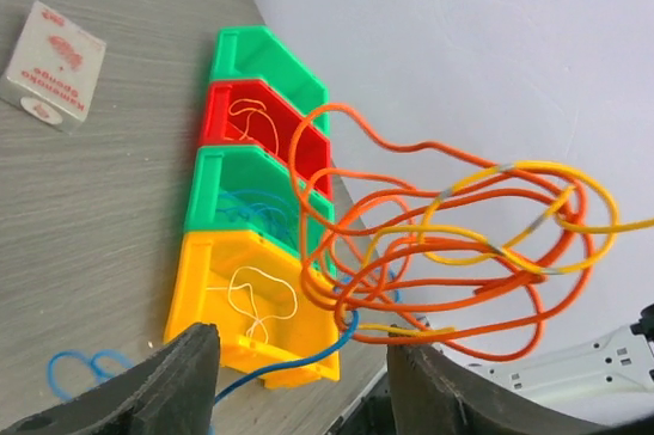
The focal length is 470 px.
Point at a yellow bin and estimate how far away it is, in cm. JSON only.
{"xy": [213, 255], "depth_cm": 48.1}
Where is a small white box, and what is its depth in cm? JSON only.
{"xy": [49, 80], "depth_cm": 41.2}
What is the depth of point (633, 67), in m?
0.65
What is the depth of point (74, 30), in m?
0.45
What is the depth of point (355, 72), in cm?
83.7
